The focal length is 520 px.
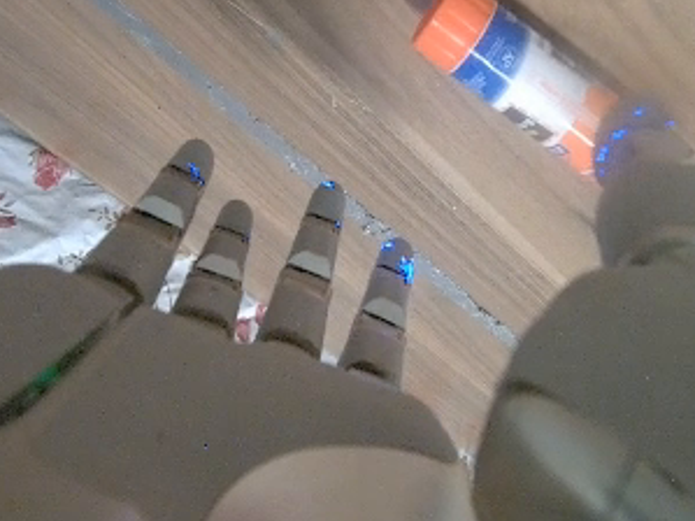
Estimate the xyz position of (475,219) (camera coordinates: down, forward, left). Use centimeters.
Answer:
(-2.1, 28.1, -6.8)

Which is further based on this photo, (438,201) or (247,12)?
(438,201)

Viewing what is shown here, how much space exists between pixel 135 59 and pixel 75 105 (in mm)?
108

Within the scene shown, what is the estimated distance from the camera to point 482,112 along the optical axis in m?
0.220

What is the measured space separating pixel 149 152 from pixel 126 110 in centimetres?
4.0

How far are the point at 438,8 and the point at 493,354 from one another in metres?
0.296

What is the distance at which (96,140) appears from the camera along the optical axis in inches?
15.57

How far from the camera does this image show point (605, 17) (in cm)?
16.7

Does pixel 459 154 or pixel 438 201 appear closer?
pixel 459 154

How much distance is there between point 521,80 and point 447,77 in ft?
0.158

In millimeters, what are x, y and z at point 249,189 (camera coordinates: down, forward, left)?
(-47, 359, 69)

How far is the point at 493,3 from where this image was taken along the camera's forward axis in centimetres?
16.6

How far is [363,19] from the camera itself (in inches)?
8.06

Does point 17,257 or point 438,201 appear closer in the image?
point 438,201

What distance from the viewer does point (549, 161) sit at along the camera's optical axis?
0.744 ft

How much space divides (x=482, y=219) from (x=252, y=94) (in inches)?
5.42

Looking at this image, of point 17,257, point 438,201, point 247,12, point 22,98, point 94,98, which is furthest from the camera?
point 17,257

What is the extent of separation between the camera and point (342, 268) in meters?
0.398

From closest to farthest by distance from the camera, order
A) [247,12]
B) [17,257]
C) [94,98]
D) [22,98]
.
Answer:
[247,12] < [94,98] < [22,98] < [17,257]

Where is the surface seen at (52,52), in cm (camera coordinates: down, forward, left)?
(-12.3, 31.9, 18.9)

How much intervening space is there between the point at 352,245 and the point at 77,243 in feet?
0.898

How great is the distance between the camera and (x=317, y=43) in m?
0.225

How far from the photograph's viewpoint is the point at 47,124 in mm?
408
